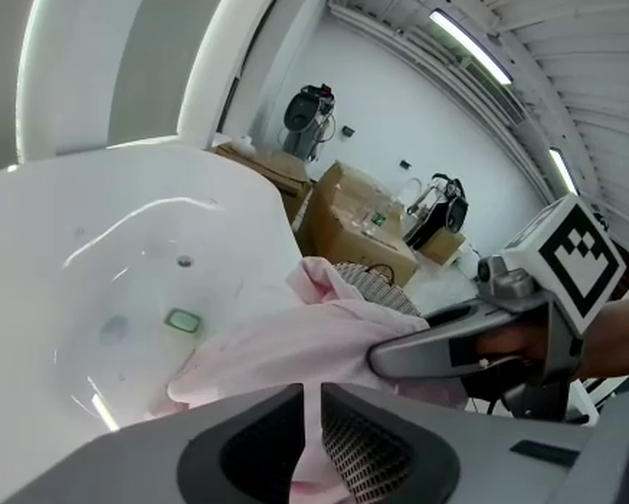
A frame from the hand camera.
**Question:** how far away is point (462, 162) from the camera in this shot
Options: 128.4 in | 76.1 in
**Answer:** 128.4 in

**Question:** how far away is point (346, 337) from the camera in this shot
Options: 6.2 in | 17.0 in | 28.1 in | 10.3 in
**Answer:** 6.2 in

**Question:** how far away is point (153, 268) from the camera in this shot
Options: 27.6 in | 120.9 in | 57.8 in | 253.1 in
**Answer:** 27.6 in

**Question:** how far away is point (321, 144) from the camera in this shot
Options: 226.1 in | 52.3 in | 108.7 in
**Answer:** 108.7 in

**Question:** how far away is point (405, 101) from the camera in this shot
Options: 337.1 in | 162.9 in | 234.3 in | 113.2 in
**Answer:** 113.2 in

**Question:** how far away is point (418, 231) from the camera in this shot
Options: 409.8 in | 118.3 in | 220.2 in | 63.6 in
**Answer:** 118.3 in

